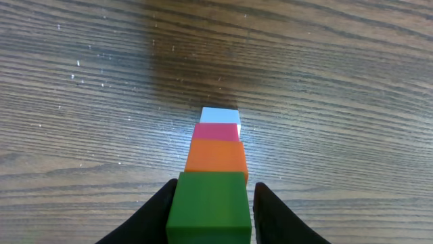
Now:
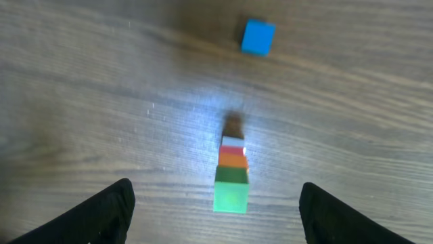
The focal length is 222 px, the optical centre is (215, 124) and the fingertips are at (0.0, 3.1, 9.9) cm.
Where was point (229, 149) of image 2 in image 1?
[213, 126]
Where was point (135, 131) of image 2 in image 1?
[61, 112]
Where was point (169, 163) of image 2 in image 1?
[126, 156]
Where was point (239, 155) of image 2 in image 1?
[231, 133]
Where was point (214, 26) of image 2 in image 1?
out of view
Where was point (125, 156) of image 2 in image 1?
[56, 151]
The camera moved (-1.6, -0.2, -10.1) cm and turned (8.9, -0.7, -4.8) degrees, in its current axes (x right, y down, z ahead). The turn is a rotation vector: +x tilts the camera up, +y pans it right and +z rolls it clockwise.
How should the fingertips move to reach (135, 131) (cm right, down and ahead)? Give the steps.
Match in image 1: (61, 112)
Lens distortion: small
Without the rotation = (61, 112) rotated by (-8.9, 0.7, 4.8) degrees = (65, 134)
Disparity in x = 65 − 135 = -70 px
Pixels from centre = 65 − 215 = -150 px
Depth = (focal length × move right − pixels from centre × move ahead) / disparity = (222 × (-1.6) − (-150) × (-10.1)) / (-70) = (-355.2 − 1515) / (-70) = -1870.2 / (-70) = 26.7 cm
Right of the camera = (x − centre x) × depth / focal length = (135 − 215) × 26.7 / 222 = -9.6 cm
Down from the camera = (y − centre y) × depth / focal length = (131 − 124) × 26.7 / 222 = 0.8 cm
From the fingertips = (right, down, depth) − fingertips = (-9.6, 0.8, 26.7) − (0.0, 3.1, 9.9) = (-9.6, -2.3, 16.8) cm
Is that point where the fingertips would close? no
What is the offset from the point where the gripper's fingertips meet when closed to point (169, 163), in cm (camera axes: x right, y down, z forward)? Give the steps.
Match in image 1: (126, 156)
Lens distortion: small
Without the rotation = (126, 156) rotated by (-8.9, 0.7, 4.8) degrees = (122, 184)
Disparity in x = 122 − 169 = -47 px
Pixels from centre = 122 − 215 = -93 px
Depth = (focal length × move right − pixels from centre × move ahead) / disparity = (222 × (-1.6) − (-93) × (-10.1)) / (-47) = (-355.2 − 939.3) / (-47) = -1294.5 / (-47) = 27.5 cm
Right of the camera = (x − centre x) × depth / focal length = (169 − 215) × 27.5 / 222 = -5.7 cm
Down from the camera = (y − centre y) × depth / focal length = (163 − 124) × 27.5 / 222 = 4.8 cm
From the fingertips = (right, down, depth) − fingertips = (-5.7, 4.8, 27.5) − (0.0, 3.1, 9.9) = (-5.7, 1.7, 17.6) cm
Is that point where the fingertips would close? no
